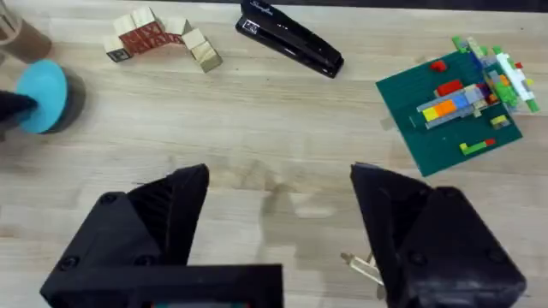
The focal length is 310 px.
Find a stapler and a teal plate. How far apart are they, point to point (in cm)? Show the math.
Stapler: at (291, 38), depth ~ 46.7 cm
Teal plate: at (43, 97), depth ~ 48.7 cm
Difference in the image plane ~ 39.5 cm
Depth difference = 48.7 - 46.7 = 2.0 cm
Total distance = sqrt(difference in the image plane**2 + depth difference**2) = sqrt(39.5**2 + 2.0**2) = 39.6 cm
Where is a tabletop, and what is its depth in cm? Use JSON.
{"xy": [256, 128], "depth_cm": 47.9}
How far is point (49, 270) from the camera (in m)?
0.442
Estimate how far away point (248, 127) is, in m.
0.480
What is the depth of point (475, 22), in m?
0.506
